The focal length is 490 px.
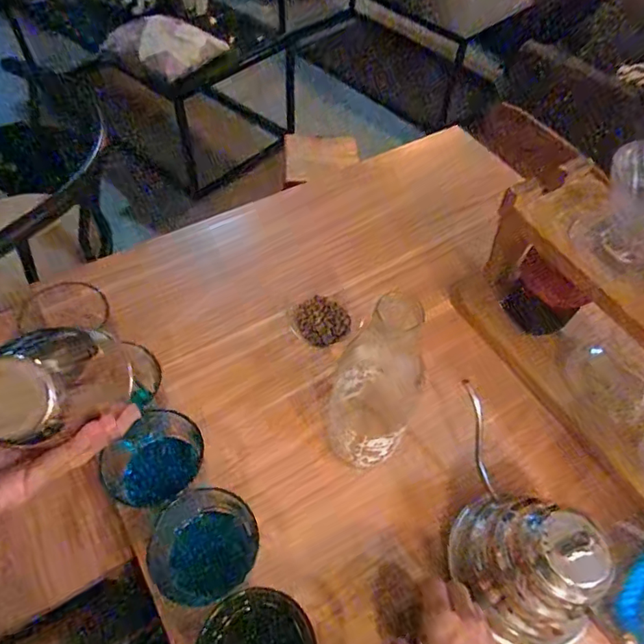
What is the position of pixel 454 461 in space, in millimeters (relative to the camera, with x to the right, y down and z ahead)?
(155, 164, 571)

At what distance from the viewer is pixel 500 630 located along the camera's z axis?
1.516 feet

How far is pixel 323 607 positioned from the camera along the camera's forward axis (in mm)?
494

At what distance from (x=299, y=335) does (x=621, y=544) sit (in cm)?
44.0

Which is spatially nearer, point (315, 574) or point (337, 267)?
point (315, 574)

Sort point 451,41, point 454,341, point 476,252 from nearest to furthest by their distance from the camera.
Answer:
point 451,41 < point 454,341 < point 476,252

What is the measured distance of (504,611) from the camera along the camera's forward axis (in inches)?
17.81

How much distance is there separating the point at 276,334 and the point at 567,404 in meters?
0.383

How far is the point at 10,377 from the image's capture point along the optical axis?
279mm

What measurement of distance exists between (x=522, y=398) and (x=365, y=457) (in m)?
0.240

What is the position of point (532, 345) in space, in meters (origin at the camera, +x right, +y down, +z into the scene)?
(0.277, 0.030, 0.638)

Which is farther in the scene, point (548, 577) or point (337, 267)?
point (337, 267)

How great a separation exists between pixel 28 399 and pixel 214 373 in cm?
34.8

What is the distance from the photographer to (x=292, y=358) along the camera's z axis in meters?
0.649

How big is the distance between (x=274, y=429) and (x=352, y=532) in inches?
5.78

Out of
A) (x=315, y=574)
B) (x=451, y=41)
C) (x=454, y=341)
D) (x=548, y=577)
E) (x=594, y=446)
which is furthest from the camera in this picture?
(x=454, y=341)

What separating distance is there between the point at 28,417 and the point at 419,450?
425 mm

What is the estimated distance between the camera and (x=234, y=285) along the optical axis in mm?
713

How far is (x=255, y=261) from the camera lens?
0.732 meters

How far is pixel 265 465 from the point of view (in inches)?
22.11

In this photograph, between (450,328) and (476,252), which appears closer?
(450,328)

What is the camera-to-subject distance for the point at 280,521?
534 mm

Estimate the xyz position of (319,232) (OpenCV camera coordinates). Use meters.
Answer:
(-0.003, -0.138, 0.744)
